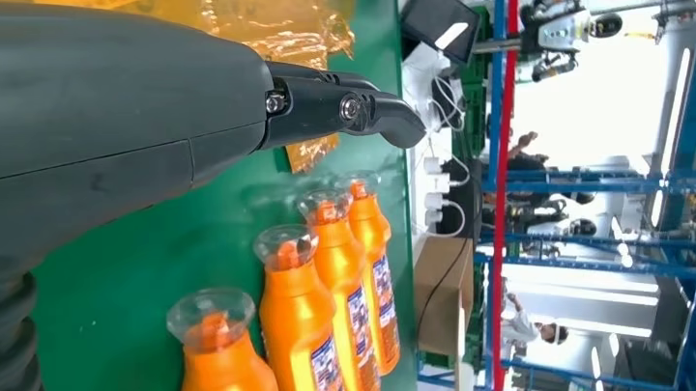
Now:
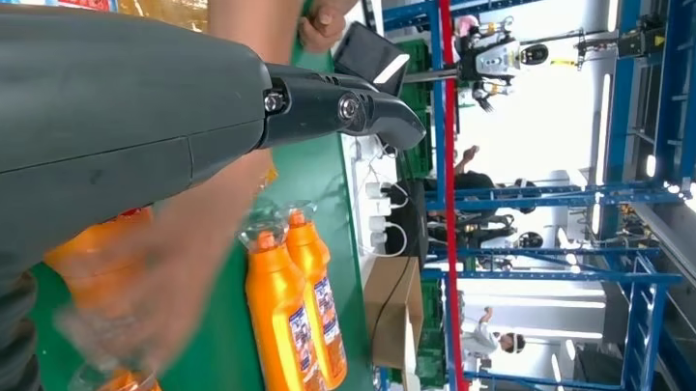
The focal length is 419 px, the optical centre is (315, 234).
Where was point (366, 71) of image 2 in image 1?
[433, 32]
